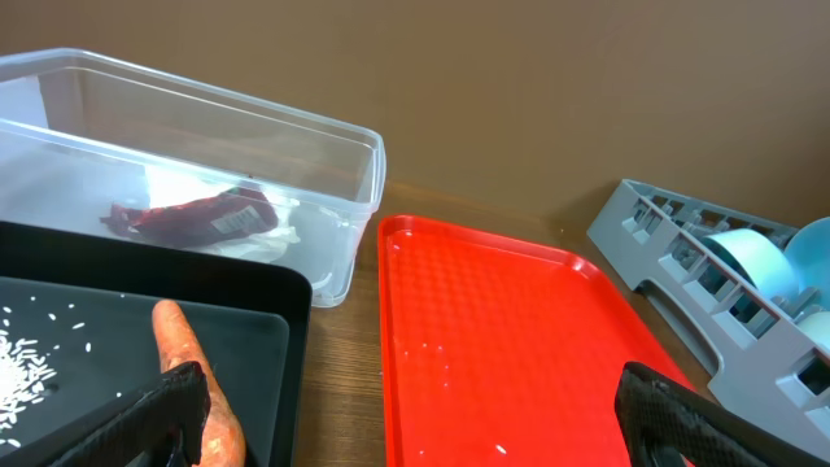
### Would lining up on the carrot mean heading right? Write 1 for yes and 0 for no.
0

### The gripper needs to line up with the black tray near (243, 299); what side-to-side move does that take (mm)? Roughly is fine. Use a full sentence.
To line the gripper up with the black tray, it needs to move 131 millimeters left.

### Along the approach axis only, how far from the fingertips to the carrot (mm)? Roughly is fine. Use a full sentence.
Along where the gripper points, the separation between its tips and the carrot is 123 millimeters.

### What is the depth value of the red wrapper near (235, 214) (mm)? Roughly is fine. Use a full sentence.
The depth of the red wrapper is 299 millimeters.

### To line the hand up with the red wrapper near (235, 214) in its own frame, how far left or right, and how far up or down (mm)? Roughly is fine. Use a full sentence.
To line the gripper up with the red wrapper near (235, 214) in its own frame, it should move 128 millimeters left and 47 millimeters down.

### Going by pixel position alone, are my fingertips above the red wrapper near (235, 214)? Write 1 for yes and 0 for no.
0.

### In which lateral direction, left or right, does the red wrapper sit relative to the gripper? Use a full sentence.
Horizontally, the red wrapper is offset from the gripper to the left.

